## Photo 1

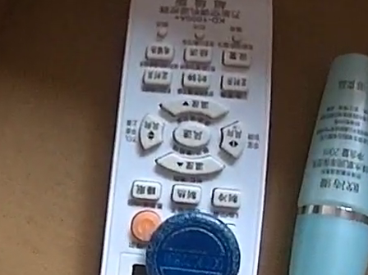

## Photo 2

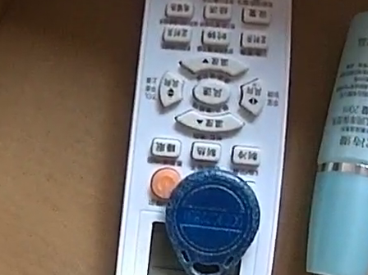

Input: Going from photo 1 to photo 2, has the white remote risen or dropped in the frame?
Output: Risen
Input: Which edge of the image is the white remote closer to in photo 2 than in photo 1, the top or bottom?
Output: Top
